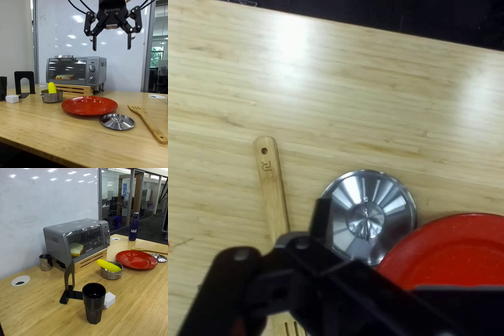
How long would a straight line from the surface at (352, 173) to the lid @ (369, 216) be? 2.2 in.
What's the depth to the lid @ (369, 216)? 15.8 in.
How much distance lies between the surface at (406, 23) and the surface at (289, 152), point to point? 36.1 in.
